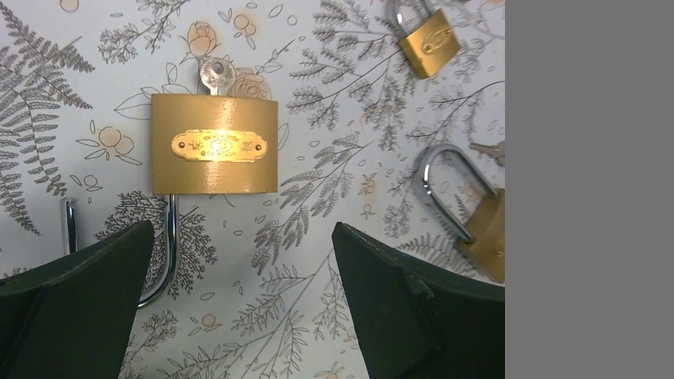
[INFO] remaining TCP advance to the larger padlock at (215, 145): 36 mm
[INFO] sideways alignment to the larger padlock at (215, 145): left by 15 mm
